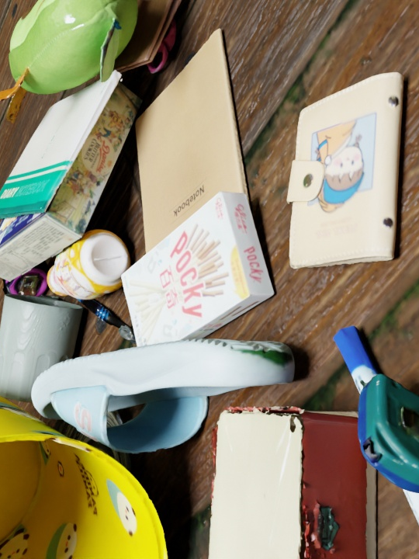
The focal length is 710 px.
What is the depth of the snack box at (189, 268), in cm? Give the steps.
Edges: (123, 291), (263, 251)
True size ≈ 11.6 cm
Size in pixels = √((263 − 123)² + (291 − 251)²) = 146 px
Depth = focal length × true size ÷ size in pixels = 710 × 11.6 ÷ 146 = 56.4 cm
